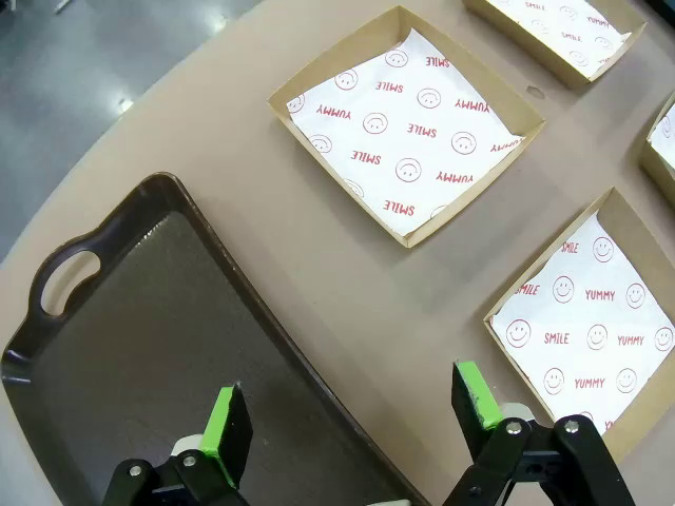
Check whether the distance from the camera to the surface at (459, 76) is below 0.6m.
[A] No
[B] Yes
B
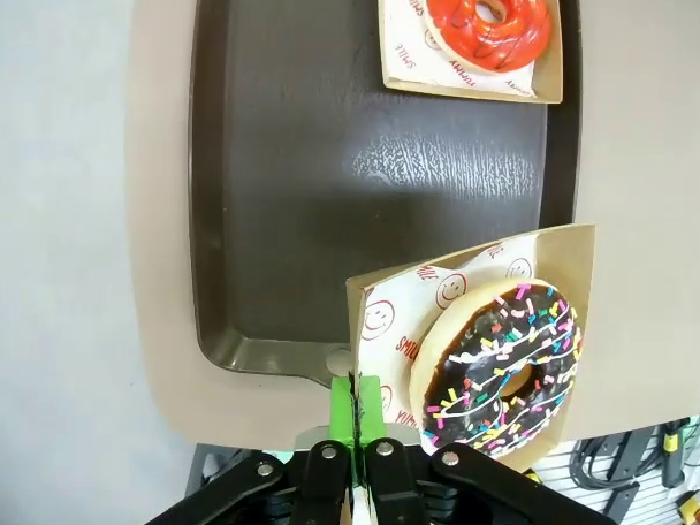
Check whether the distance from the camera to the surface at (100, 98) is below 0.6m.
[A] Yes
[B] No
A
